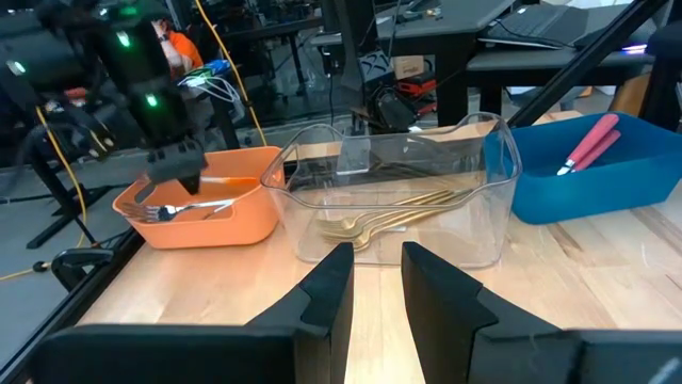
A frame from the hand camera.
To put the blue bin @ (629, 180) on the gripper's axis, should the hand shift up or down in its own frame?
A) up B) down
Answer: B
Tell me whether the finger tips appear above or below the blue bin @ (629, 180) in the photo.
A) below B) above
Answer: A
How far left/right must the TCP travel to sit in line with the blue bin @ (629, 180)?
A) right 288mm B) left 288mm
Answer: A
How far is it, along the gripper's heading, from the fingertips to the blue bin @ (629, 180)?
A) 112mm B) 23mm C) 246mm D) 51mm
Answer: C
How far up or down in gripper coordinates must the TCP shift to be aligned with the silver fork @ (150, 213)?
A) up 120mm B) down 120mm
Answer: B
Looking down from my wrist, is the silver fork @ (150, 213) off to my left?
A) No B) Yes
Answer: B
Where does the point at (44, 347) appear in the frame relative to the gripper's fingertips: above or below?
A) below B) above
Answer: A
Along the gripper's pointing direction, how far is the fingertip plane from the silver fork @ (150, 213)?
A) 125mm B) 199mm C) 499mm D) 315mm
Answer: D
